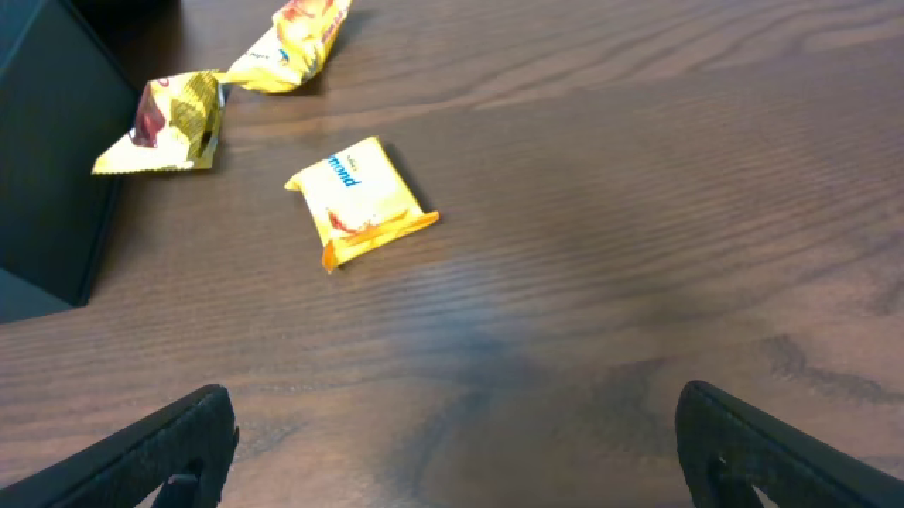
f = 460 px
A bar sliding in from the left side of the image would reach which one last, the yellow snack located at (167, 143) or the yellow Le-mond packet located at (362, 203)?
The yellow Le-mond packet.
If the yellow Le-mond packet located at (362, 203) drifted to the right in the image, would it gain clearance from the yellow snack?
Yes.
